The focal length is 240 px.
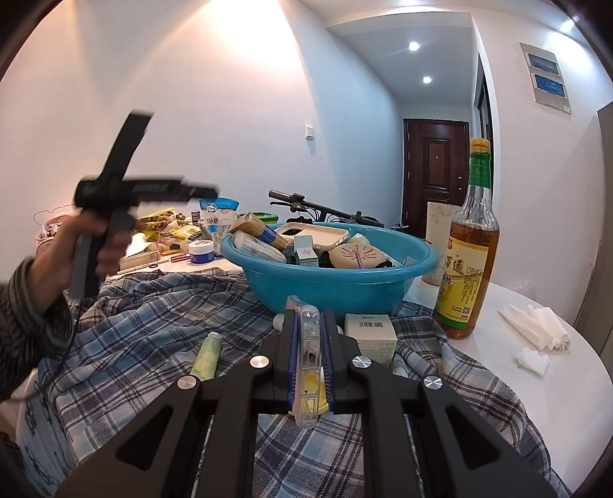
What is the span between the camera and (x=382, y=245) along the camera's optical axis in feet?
1.517

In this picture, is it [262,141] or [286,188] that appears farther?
[286,188]

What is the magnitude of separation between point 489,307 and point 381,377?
0.409 metres

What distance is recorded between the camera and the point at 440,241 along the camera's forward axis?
408mm

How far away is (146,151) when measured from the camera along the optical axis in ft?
2.212

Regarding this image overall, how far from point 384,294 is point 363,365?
200 mm

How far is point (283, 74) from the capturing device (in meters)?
1.120

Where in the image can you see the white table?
(566,387)

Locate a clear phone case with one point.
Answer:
[308,360]

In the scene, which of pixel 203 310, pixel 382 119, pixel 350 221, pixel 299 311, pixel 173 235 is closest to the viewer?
pixel 299 311

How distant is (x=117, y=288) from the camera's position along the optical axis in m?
0.310

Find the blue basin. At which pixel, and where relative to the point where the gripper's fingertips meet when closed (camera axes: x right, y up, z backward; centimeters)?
[344,276], offset (3.6, 1.7, -9.1)

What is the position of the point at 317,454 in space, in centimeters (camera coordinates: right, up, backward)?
(1.0, -15.2, -13.3)

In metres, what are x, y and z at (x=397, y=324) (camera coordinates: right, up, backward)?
(0.109, -0.080, -0.254)

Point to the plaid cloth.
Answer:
(153, 330)

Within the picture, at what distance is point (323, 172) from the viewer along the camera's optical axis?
5.513ft

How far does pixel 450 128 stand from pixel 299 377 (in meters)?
4.345

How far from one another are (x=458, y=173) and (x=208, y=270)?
13.296ft

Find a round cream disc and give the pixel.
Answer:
(354,257)

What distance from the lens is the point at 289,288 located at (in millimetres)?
258

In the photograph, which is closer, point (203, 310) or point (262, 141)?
point (203, 310)

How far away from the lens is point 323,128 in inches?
61.65
